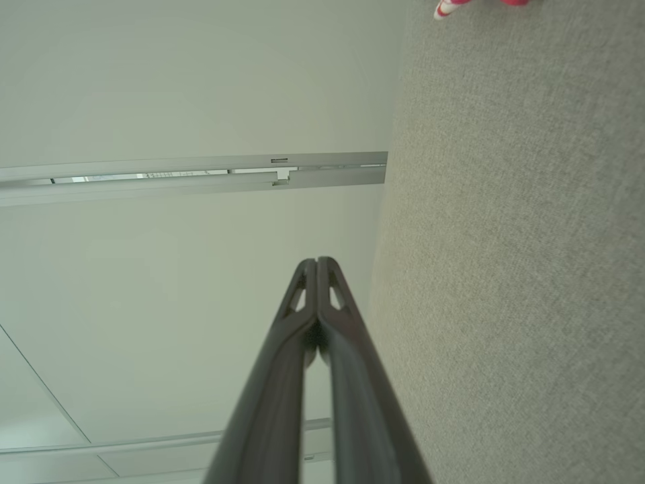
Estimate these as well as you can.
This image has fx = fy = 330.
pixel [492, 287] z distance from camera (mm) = 209
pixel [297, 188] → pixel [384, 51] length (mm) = 288
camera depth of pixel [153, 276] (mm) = 736
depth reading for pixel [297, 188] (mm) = 669
